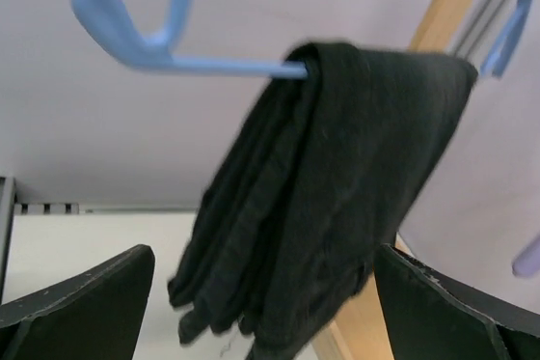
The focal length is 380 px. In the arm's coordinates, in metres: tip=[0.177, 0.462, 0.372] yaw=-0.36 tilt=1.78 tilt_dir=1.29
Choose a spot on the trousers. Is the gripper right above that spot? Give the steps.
Trousers: at (330, 192)
Spot straight below the gripper: below the image
Offset right in the image ≈ 0.035 m
Offset up in the image ≈ 0.054 m
Image right, in the arm's axes = (cos(yaw), sin(yaw)) = (cos(-0.36), sin(-0.36)) = (0.936, -0.352)
Image up, in the arm's axes = (-sin(yaw), cos(yaw)) = (0.352, 0.936)
Move = offset right · image right + offset up · image up = 0.035 · (0.936, -0.352) + 0.054 · (0.352, 0.936) = (0.052, 0.038) m
Target = tip + move = (0.177, 0.462) + (0.052, 0.038) = (0.229, 0.500) m
Distance to move = √(0.052² + 0.038²) = 0.064 m
Lined up (within 0.02 m)? 0.064 ≥ 0.02, so no
